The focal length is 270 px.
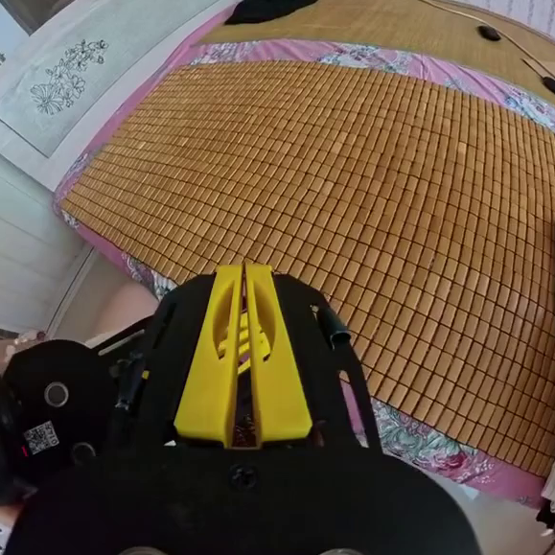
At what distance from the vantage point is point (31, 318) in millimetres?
1098

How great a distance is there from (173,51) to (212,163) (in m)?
0.997

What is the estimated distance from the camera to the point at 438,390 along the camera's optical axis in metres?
0.387

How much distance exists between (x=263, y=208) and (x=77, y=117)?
102.3cm

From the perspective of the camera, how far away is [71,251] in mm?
1170

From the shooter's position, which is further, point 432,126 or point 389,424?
point 432,126

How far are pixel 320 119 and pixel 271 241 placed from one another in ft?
1.218

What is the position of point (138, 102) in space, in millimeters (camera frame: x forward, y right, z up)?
(927, -593, 777)

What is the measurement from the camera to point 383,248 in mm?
486

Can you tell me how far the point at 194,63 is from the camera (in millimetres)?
938

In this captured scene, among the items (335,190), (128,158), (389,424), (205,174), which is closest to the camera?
(389,424)

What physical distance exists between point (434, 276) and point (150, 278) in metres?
0.602

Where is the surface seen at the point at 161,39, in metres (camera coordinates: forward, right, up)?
(0.937, -0.539, 1.193)

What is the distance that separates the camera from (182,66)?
955mm

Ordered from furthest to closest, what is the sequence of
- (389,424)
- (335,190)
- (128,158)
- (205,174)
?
(128,158), (205,174), (335,190), (389,424)

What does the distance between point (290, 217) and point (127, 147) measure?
713 mm

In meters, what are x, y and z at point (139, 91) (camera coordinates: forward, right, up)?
(0.968, -0.625, 0.878)

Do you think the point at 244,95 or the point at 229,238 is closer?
the point at 229,238

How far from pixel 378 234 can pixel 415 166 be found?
198 mm

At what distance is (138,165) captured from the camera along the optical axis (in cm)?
74.8

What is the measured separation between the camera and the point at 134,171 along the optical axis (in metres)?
0.740

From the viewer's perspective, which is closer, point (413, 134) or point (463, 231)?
point (463, 231)

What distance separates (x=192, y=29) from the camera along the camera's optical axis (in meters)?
1.026
